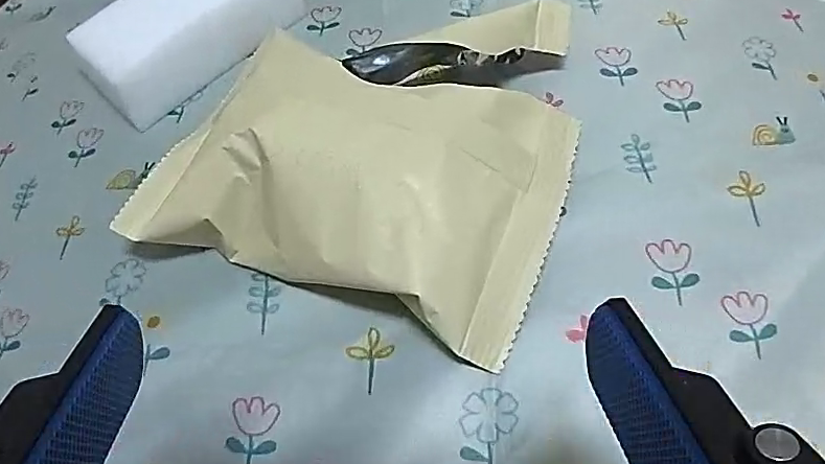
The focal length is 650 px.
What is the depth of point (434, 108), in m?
0.198
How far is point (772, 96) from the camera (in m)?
0.220
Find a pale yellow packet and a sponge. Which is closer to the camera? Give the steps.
Pale yellow packet: at (427, 198), depth ≈ 18.4 cm
Sponge: at (195, 18), depth ≈ 27.4 cm
Comparison: 18.4 < 27.4
Closer: pale yellow packet
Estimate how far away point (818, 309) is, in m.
0.159
